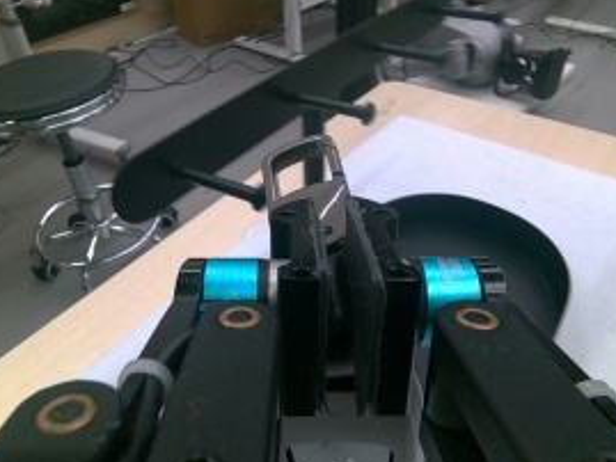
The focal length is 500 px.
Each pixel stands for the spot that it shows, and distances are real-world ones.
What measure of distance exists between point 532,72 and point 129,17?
1.802m

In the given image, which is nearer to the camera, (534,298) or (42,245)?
(534,298)

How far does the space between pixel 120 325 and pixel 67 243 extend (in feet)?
3.479

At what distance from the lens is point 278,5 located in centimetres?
247.3

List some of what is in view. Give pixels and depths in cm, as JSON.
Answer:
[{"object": "black hook rack", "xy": [282, 113], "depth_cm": 21.0}]

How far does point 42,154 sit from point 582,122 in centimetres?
185.2

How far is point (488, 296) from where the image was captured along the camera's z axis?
0.086 m

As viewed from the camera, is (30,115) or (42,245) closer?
(30,115)

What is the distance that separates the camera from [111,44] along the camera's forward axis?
2.341 metres

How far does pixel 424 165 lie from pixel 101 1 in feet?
7.424

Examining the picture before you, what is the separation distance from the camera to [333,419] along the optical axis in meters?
0.091

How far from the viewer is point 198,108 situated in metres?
1.899

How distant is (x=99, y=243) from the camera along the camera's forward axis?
4.141 feet

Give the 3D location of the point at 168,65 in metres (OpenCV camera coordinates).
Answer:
(-0.629, -0.746, 2.217)

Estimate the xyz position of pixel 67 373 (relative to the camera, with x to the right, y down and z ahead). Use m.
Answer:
(-0.165, 0.098, 0.331)

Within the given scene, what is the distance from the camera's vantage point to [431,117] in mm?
582

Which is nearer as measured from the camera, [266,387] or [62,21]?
[266,387]

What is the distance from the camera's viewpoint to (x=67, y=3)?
2132 mm
